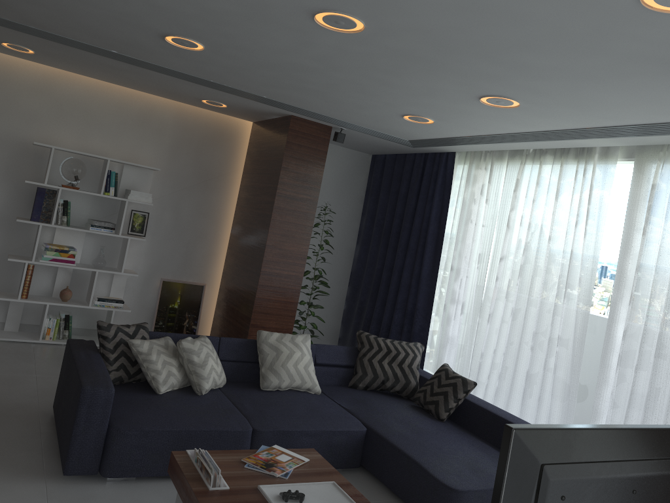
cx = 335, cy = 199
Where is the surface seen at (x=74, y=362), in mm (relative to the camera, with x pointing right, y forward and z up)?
(-1549, 3434, -965)

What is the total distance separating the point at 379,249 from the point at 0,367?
12.7ft

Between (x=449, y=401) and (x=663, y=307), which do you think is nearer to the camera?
(x=663, y=307)

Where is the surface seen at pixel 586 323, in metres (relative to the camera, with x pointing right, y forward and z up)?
(1.87, 4.31, -0.92)

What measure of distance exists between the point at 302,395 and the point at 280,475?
1.44 metres

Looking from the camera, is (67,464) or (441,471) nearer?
(67,464)

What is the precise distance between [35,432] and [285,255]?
261 cm

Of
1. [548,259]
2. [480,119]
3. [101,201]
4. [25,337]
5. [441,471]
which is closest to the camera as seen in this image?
[441,471]

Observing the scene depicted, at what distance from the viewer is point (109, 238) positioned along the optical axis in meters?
5.89

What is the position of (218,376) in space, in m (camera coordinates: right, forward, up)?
(-0.80, 4.00, -1.22)

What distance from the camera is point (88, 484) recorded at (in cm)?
303

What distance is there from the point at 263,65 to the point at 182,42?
0.54m

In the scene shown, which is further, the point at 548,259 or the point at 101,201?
the point at 101,201

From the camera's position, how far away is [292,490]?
8.73ft

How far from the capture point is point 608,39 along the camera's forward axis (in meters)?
2.41

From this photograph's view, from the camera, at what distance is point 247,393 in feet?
13.3

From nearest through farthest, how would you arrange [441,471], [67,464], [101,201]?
[67,464], [441,471], [101,201]

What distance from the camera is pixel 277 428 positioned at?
3548 mm

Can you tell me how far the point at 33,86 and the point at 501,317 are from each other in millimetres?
4820

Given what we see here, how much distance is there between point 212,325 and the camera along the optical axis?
632cm

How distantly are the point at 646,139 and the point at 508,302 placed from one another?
1.81 meters

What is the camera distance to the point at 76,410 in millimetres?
3043

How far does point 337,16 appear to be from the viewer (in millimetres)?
2729
